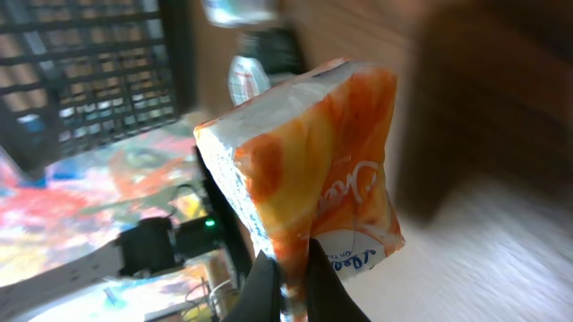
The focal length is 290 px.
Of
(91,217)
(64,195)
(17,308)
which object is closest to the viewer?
(17,308)

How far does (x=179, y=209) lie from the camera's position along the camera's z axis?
4.212 ft

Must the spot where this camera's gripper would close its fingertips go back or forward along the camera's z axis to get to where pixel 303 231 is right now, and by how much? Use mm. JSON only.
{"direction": "back", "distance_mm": 20}

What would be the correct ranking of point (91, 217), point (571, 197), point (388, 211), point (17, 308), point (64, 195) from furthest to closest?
point (91, 217) > point (64, 195) > point (17, 308) > point (388, 211) > point (571, 197)

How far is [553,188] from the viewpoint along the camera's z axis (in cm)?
7.0

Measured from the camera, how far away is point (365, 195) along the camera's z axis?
93 mm

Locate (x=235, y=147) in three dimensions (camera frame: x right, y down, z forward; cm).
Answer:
(-1.1, -0.3, 6.4)

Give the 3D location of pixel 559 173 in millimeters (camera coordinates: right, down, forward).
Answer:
(65, 3, 68)

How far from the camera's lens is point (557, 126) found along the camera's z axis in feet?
0.219

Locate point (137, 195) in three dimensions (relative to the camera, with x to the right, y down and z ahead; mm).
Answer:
(-572, 141, 1130)

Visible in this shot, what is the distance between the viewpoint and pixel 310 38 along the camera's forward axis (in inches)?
5.94

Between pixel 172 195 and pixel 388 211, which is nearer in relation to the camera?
pixel 388 211

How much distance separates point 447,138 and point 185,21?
1.374 ft

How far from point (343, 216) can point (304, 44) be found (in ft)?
0.340

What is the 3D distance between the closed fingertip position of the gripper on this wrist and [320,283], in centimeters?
3.0

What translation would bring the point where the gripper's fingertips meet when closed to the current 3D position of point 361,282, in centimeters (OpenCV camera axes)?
(4.4, 3.5, 6.9)

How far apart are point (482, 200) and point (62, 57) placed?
0.457m

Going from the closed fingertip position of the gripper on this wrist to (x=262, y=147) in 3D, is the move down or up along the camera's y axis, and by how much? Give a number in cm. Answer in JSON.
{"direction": "up", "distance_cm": 3.8}

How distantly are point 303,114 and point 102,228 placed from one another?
1344mm

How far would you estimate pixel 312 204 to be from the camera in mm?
74

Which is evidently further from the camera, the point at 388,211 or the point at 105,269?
the point at 105,269

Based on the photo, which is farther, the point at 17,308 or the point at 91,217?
the point at 91,217

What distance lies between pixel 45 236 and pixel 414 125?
1364 millimetres

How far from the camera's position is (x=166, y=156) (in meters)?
1.074

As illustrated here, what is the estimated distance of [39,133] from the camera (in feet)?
1.326

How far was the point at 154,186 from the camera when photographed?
1.142 m

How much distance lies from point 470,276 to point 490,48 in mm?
73
